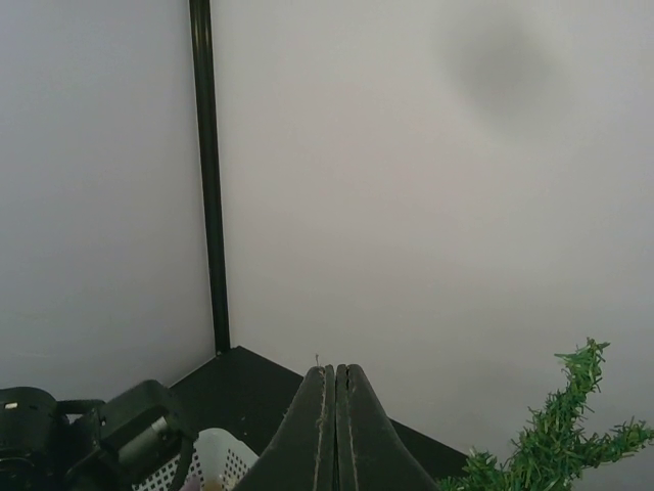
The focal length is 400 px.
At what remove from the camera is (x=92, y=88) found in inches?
26.50

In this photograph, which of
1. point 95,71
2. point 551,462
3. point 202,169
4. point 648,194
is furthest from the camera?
point 202,169

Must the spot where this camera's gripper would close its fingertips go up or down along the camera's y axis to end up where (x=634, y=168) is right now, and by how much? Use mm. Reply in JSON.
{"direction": "up", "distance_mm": 132}

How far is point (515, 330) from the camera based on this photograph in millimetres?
640

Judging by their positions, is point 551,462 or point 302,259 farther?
point 302,259

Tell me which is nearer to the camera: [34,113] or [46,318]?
[34,113]

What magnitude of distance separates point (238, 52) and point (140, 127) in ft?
0.792

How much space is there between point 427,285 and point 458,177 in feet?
0.647

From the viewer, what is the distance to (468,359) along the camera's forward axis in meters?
0.701

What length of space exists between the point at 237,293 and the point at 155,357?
23.7 centimetres

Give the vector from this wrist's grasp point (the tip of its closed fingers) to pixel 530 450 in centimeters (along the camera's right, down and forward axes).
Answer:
(14.9, 11.5, 19.3)

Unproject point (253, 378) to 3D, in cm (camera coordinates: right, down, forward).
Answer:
(-16.4, 31.4, 95.0)

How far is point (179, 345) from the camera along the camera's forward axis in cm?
96.5

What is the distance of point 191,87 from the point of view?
0.841 metres

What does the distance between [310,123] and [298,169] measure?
9.3 cm

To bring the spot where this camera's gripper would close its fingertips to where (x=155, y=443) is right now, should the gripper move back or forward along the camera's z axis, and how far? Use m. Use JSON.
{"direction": "forward", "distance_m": 0.234}

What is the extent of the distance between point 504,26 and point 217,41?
552mm

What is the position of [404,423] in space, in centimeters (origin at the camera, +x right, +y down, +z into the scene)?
(16.9, 36.7, 82.6)

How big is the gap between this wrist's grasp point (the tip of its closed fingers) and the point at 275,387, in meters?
0.887

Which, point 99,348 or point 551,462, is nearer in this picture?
point 551,462

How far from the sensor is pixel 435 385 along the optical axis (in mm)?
756

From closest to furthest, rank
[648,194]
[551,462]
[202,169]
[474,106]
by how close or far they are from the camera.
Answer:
[551,462]
[648,194]
[474,106]
[202,169]

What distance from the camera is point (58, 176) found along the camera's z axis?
2.157 ft

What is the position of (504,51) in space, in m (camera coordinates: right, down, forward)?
(0.246, -0.265, 0.538)

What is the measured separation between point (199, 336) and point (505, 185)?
79.0 cm

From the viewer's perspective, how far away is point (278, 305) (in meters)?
0.935

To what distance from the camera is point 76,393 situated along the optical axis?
2.507 feet
